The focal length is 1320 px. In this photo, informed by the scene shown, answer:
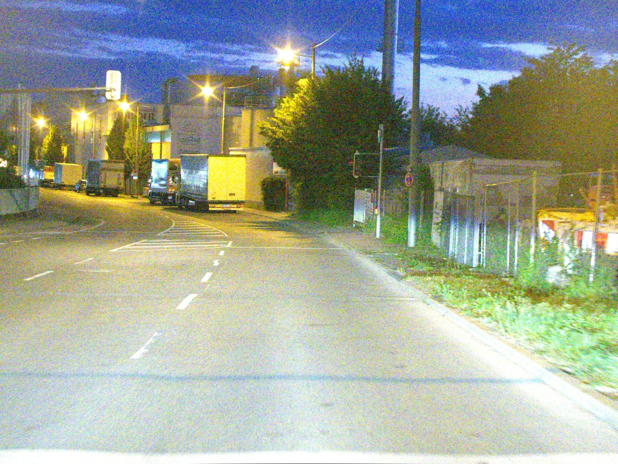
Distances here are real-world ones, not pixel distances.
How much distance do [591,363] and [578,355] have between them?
0.37m

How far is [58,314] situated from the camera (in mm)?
17360

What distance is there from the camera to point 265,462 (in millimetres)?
7772

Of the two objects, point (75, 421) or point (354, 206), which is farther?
point (354, 206)

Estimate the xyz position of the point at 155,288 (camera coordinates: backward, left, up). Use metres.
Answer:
(-22.61, 2.62, -0.96)

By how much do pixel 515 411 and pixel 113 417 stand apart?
2.96 m

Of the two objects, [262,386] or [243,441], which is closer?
[243,441]

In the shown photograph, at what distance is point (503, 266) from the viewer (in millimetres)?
27431

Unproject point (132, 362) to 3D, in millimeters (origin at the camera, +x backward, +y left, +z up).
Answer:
(-12231, 1632, -1203)

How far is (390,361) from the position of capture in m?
12.9

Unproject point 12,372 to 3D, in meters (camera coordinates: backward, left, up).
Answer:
(-11.49, 2.58, -1.22)

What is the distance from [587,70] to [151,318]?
5552cm

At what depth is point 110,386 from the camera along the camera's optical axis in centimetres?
1079

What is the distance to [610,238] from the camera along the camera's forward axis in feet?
67.7

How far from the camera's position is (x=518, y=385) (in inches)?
442

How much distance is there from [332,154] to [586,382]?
54039 mm

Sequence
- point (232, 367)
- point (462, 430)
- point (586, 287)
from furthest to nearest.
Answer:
point (586, 287)
point (232, 367)
point (462, 430)

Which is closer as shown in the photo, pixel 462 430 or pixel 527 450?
pixel 527 450

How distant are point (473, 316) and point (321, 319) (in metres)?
2.00

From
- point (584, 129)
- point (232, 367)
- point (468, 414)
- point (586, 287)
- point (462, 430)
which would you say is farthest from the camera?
point (584, 129)

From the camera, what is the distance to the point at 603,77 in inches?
2423

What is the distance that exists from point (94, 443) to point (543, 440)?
2.90m

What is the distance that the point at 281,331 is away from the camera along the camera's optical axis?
15.7 meters
